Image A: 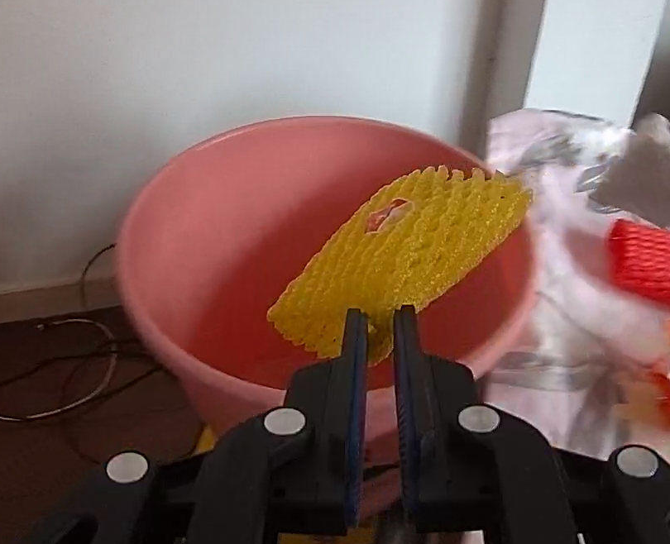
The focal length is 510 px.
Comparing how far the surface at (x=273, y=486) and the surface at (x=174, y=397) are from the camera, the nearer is the surface at (x=273, y=486).
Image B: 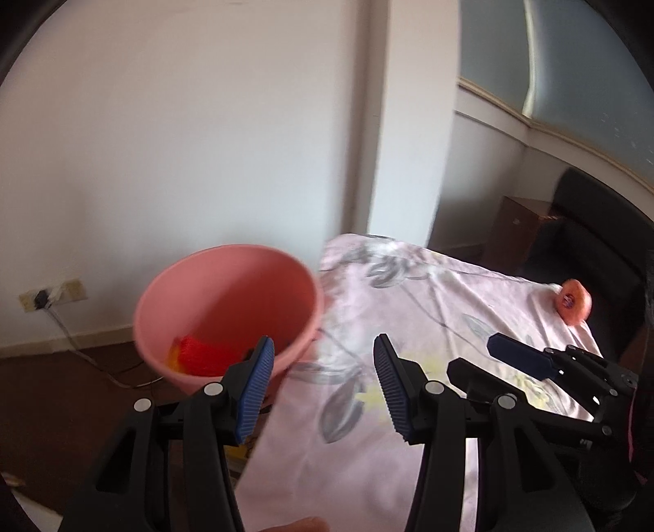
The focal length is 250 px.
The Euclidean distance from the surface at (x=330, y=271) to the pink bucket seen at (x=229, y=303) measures 17.3 centimeters.
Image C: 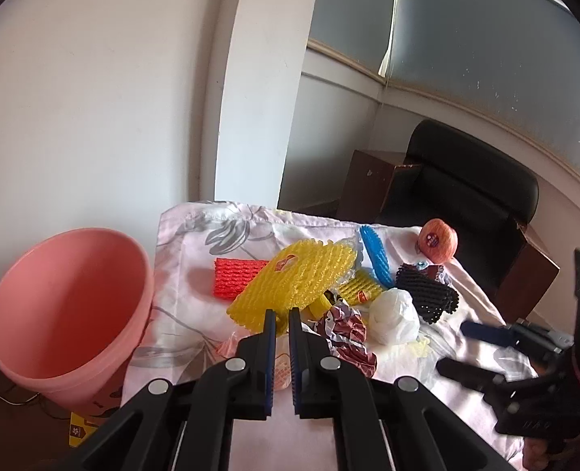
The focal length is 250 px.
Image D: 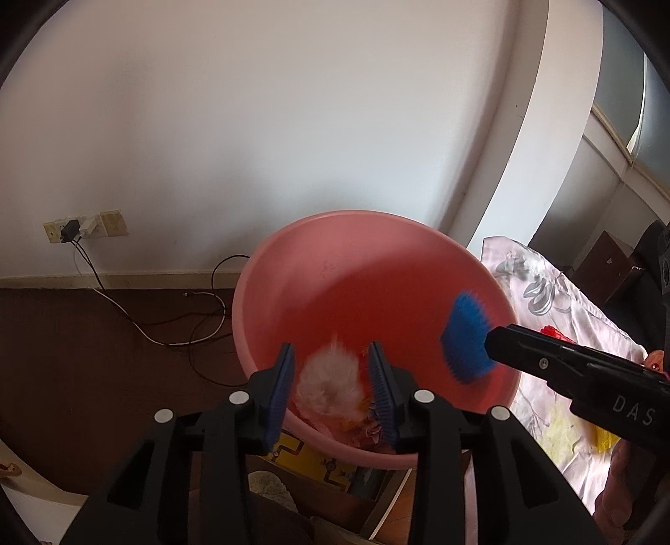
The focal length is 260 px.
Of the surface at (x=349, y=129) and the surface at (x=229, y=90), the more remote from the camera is the surface at (x=349, y=129).
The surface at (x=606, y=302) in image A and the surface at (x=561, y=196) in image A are 10.0 centimeters apart.
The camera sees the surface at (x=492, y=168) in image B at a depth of 114.0 centimeters.
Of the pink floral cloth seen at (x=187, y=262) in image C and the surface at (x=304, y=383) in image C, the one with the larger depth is the pink floral cloth seen at (x=187, y=262) in image C.
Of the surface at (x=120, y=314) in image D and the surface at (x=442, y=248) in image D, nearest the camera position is the surface at (x=442, y=248) in image D.
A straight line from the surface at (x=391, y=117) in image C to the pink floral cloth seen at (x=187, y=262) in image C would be 167.2 centimeters long.
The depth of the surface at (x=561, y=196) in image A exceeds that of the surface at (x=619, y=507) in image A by 28.0 centimeters.
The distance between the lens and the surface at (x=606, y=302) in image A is 27.3 centimeters.
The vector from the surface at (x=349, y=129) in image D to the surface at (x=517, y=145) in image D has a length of 40.9 centimeters.
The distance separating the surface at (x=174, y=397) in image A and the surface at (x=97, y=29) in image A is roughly 55.2 centimeters.
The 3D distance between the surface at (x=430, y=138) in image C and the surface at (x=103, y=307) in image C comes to 151.1 centimeters.
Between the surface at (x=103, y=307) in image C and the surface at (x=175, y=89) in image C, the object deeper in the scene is the surface at (x=175, y=89) in image C.
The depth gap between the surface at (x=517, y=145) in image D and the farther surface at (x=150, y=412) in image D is 8.0 centimeters.
